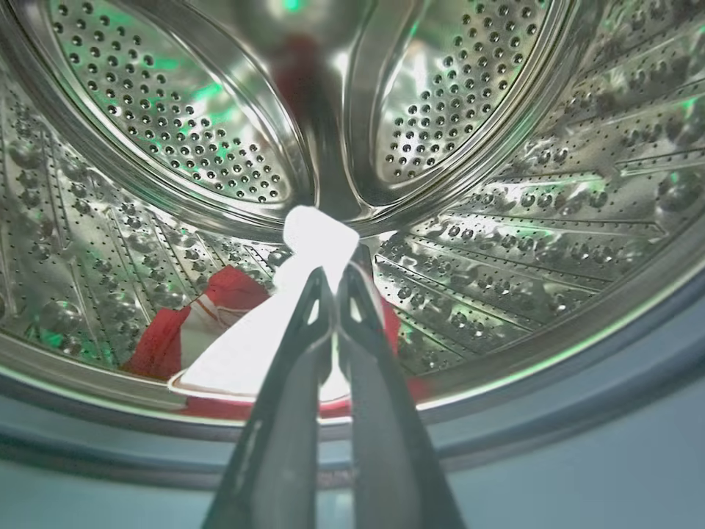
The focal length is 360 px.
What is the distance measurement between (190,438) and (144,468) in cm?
2.6

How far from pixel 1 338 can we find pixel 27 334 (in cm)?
1.4

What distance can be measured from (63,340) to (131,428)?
0.06 meters

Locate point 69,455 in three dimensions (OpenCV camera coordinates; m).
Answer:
(-0.127, 0.086, 0.156)

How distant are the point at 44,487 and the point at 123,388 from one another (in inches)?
2.24

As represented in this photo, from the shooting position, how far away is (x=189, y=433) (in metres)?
0.20

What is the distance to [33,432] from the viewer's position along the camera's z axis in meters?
0.15

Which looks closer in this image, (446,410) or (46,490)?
(46,490)

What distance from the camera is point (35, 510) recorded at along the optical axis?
13.3cm

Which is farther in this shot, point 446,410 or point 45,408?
point 446,410

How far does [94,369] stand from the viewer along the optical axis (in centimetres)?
18.8

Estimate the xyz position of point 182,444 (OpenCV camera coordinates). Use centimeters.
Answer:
(-9.1, 9.7, 19.1)

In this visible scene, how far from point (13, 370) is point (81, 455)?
50mm

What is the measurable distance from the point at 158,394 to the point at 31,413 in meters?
0.06

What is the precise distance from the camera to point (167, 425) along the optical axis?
19.3 cm

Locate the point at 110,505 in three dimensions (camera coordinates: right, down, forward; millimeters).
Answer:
(-106, 105, 152)

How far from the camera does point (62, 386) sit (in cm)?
17.0

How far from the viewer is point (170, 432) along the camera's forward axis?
0.630ft

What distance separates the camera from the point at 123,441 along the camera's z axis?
17.7cm

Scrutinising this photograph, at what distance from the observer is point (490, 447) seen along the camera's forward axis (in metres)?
0.18
